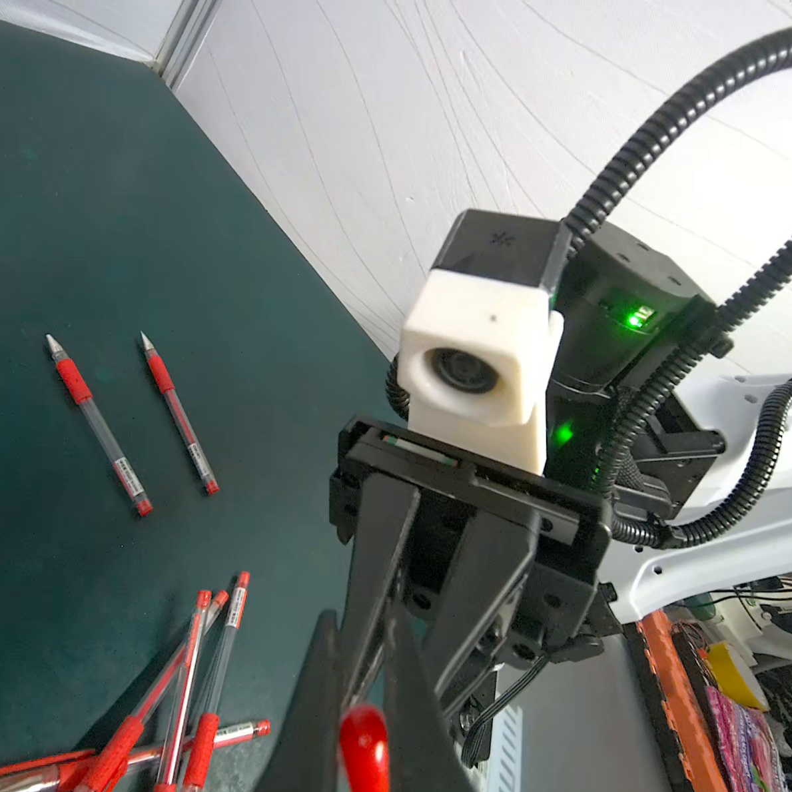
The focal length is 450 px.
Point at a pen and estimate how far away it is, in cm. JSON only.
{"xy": [66, 368], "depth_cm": 30.2}
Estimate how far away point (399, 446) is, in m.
0.18
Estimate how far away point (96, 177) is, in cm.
44.0
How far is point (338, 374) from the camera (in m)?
0.55
